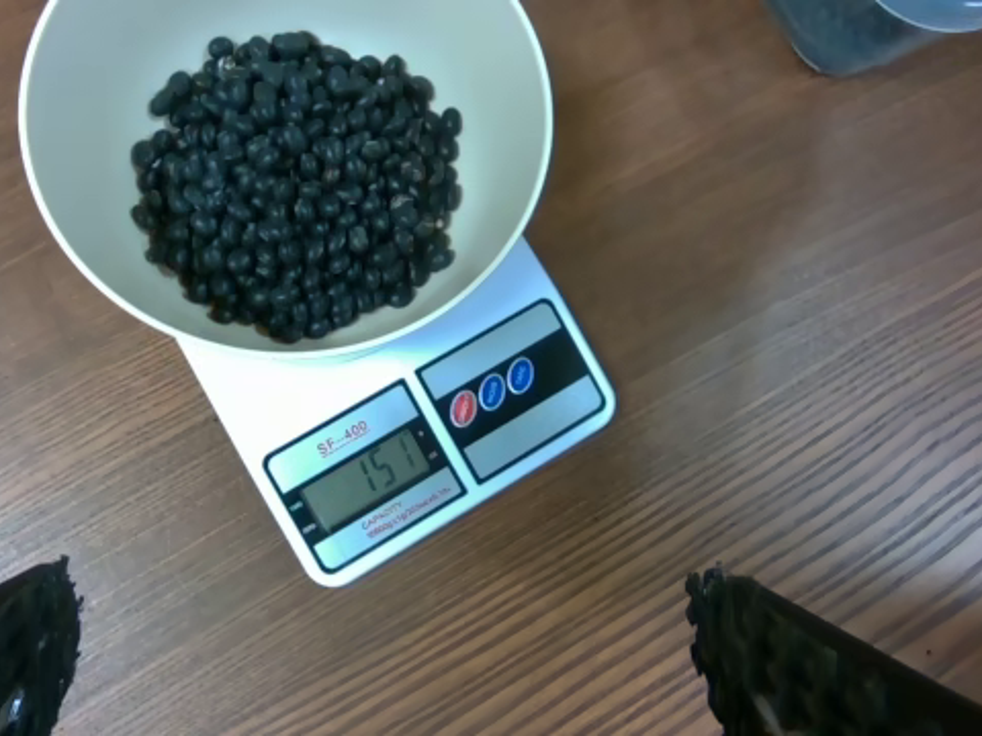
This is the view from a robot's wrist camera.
Using the camera on the wrist, should the hand be nudged up or down to point right at the white bowl @ x=506, y=103?
Answer: up
Give me the fingertip distance to the scale @ x=440, y=442. Measure in millimeters. Just the number.
Answer: 185
Is the display @ x=367, y=475 less than 290 millimeters from the gripper's fingertips? Reply YES or NO.
Answer: YES
Compute the distance along the gripper's forward axis from the finger tips to the white bowl @ x=506, y=103. Measure in millimeters. Just the number.
Answer: 188
How much left-right adjustment before the fingers are lined up with the white bowl @ x=506, y=103, in millimeters? Just the number. Positive means left.
Answer: -39
